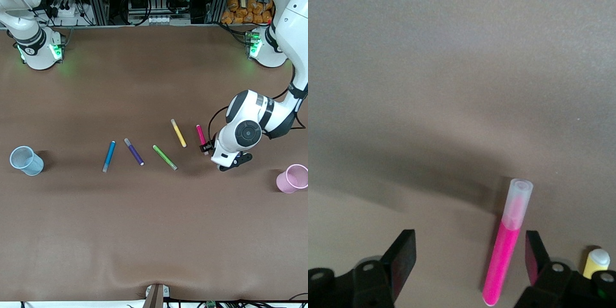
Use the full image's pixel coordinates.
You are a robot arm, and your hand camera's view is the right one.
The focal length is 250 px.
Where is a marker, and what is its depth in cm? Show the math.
Position in the image: (502, 257)
Edge pixels: (495, 240), (515, 245)
Span in the image = √((515 − 495)² + (245 − 240)²) = 21 px
Physical span ≈ 1.5 cm
Distance = focal length × physical span / span in the image = 250 × 1.5 / 21 = 17.9 cm
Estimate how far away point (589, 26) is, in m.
0.123
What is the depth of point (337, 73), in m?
0.142
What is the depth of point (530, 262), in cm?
13.7
